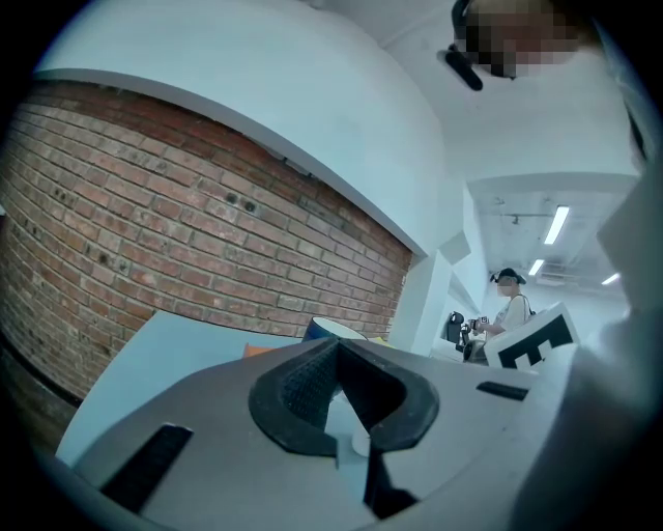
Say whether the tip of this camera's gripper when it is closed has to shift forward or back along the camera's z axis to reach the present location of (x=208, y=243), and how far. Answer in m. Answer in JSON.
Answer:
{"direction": "forward", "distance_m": 0.320}

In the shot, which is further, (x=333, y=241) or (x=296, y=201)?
(x=333, y=241)

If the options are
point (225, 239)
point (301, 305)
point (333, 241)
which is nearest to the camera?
point (225, 239)

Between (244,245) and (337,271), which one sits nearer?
(244,245)

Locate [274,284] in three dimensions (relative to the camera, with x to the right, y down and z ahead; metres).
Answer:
(-0.224, 0.078, 0.567)

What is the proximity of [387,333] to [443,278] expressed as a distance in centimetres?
59.5

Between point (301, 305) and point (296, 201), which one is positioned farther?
point (301, 305)

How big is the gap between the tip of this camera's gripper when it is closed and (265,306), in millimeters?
527

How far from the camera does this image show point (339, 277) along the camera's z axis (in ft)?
2.414

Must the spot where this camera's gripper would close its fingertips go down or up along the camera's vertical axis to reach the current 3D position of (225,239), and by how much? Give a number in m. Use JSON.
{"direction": "up", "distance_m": 0.137}

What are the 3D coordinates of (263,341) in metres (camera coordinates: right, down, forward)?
(-0.250, 0.278, 0.500)

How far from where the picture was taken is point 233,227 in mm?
471

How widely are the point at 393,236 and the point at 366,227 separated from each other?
0.811 ft

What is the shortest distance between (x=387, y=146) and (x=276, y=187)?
0.612m

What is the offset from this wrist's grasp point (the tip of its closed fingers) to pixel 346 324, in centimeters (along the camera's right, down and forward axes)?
(6.1, 26.2, 67.9)

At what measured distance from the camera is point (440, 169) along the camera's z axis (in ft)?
3.549

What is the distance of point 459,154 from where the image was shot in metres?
1.017

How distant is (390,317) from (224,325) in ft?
3.152

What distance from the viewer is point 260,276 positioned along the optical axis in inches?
21.13

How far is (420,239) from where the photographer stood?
34.92 inches

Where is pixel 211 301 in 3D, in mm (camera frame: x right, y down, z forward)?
(-411, 126, 445)

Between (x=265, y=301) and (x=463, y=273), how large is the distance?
6.821 ft

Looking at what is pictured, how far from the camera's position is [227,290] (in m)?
0.474

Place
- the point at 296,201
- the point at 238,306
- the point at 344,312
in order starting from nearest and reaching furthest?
the point at 238,306, the point at 296,201, the point at 344,312

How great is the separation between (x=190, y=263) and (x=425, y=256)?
4.142 ft

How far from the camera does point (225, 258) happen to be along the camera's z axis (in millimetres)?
464

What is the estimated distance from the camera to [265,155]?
0.496m
